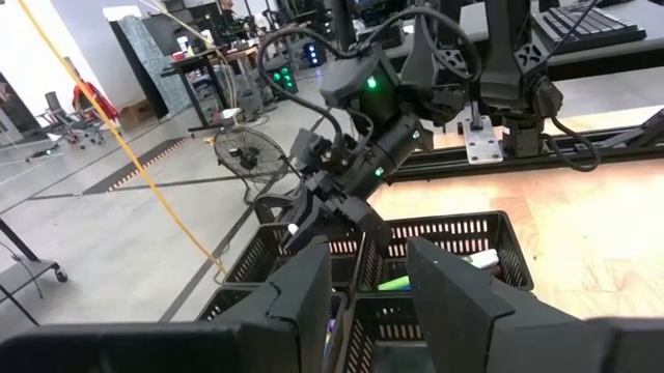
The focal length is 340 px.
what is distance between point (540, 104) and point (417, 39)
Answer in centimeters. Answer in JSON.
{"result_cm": 21}
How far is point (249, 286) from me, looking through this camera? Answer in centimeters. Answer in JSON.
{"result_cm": 36}
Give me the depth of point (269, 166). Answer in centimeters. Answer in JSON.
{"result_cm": 230}
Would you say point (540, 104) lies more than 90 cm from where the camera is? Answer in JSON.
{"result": false}
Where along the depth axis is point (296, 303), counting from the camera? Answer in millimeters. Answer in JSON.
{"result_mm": 65}
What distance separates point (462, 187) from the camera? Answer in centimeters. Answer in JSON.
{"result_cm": 51}
